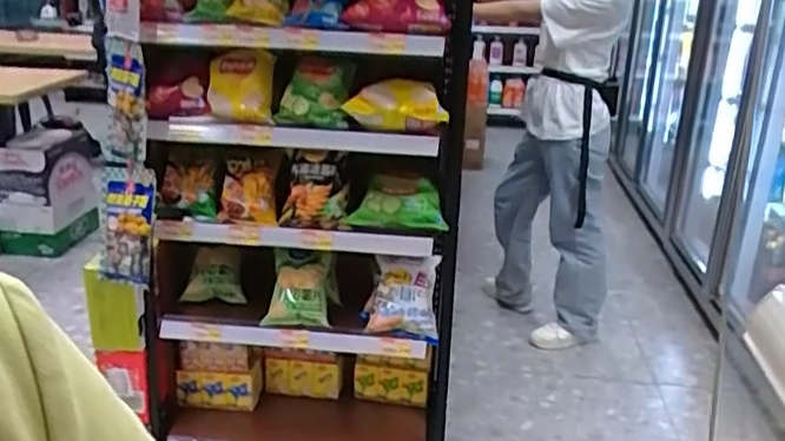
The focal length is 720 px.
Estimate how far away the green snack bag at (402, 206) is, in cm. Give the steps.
Opposite edges: (343, 220), (448, 226)
Actual span ≈ 22.5 cm
Span in the image = √((448 − 343)² + (226 − 220)²) = 105 px
Depth = focal length × actual span / span in the image = 720 × 22.5 / 105 = 154.3 cm
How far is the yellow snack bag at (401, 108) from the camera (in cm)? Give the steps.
Opposite edges: (341, 108), (447, 112)
Actual span ≈ 22.2 cm
Span in the image = √((447 − 341)² + (112 − 108)²) = 106 px
Depth = focal length × actual span / span in the image = 720 × 22.2 / 106 = 150.8 cm
